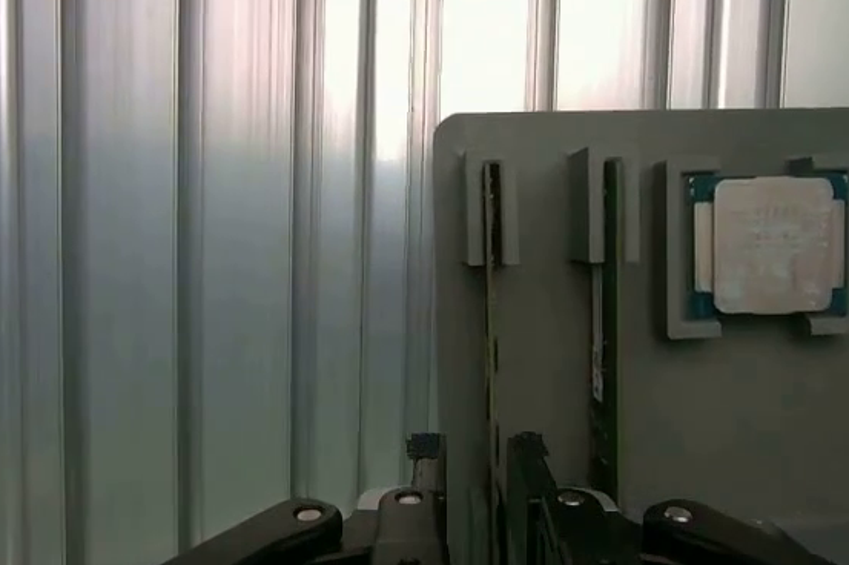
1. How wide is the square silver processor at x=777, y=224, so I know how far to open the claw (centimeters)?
4.1 cm
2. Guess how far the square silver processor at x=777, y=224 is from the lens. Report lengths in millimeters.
187 mm
